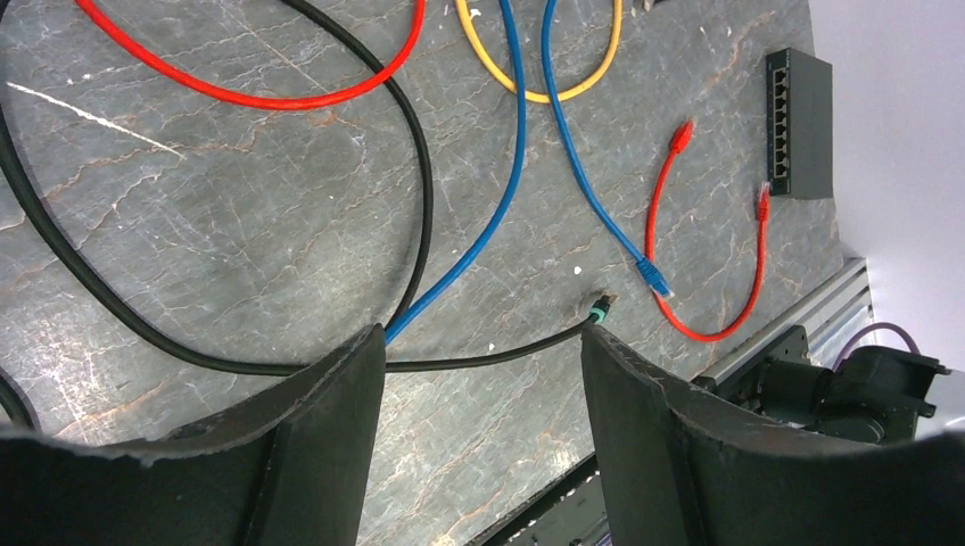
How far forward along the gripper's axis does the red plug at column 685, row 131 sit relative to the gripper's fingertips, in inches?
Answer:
12.3 in
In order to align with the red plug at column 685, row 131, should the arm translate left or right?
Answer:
Right
